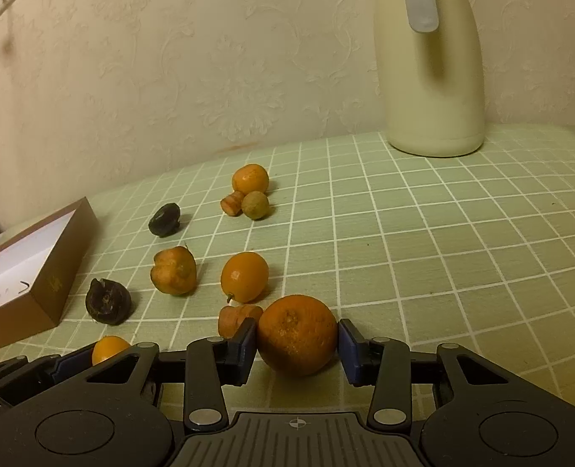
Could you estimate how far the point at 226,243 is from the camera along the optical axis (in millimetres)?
275

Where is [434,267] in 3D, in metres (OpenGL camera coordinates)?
(0.099, -0.022, -0.196)

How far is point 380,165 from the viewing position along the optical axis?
33.4 cm

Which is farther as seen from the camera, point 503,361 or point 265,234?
point 265,234

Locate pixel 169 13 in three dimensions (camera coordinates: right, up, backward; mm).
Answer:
(-177, 331, -358)

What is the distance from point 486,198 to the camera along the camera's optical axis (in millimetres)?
243

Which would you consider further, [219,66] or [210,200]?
[219,66]

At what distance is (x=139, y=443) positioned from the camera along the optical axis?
4.3cm

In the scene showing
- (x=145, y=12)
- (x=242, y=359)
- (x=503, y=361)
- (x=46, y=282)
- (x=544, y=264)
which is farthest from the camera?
(x=145, y=12)

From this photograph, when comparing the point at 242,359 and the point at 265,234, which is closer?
the point at 242,359

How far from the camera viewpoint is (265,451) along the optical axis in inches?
1.82

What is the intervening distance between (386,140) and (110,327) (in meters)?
0.385

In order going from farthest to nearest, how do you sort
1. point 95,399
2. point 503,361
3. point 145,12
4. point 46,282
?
point 145,12
point 46,282
point 503,361
point 95,399

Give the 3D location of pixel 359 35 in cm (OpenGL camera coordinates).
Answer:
(9.7, 28.0, -36.8)

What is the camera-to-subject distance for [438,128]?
11.82 inches

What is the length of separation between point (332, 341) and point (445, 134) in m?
0.281

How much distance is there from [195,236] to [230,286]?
0.383 feet

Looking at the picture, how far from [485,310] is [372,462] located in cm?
15.3

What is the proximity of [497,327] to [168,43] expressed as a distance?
20.38 inches

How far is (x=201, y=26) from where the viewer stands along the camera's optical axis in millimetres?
373

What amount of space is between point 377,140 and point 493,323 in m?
0.306

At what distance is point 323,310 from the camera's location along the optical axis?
13.2 centimetres

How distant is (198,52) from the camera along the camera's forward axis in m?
0.397
